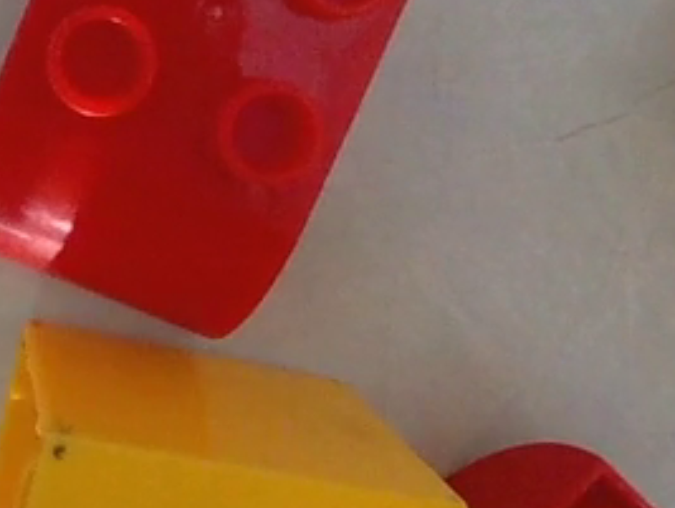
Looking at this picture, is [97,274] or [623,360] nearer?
[97,274]

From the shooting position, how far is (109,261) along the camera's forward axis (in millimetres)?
92

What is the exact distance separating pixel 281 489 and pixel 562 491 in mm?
38

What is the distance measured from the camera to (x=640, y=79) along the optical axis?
0.12 m

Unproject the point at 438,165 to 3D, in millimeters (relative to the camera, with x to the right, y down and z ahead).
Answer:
(11, -10, 117)

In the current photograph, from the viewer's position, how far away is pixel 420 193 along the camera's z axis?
0.383 ft

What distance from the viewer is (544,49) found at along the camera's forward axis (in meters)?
0.12

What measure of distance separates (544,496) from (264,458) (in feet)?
0.12

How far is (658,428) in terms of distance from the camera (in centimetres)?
13.2

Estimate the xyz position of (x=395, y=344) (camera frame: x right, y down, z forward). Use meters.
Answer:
(0.006, 0.011, 0.120)

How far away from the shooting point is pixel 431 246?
0.389 feet

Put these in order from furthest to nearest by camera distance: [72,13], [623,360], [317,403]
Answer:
1. [623,360]
2. [317,403]
3. [72,13]

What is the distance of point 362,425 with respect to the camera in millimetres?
104

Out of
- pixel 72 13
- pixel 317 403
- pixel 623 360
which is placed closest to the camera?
pixel 72 13

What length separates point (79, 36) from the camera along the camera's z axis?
0.08 metres

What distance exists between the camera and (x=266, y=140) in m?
0.09

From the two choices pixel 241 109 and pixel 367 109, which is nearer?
pixel 241 109

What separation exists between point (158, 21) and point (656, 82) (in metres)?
0.06

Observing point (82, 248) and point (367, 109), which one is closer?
point (82, 248)

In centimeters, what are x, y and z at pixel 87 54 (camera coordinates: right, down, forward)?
(-2.2, -1.7, 8.4)

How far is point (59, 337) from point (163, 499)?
3.1cm

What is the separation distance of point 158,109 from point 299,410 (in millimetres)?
35
